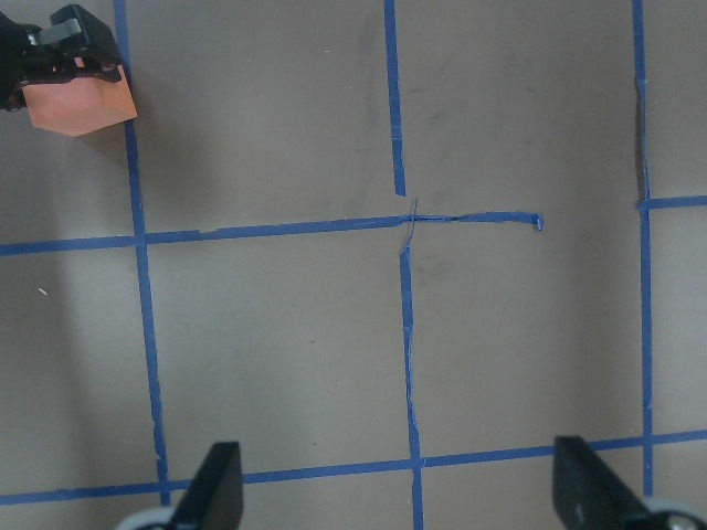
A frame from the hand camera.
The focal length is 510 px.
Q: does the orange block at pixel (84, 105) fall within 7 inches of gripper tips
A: No
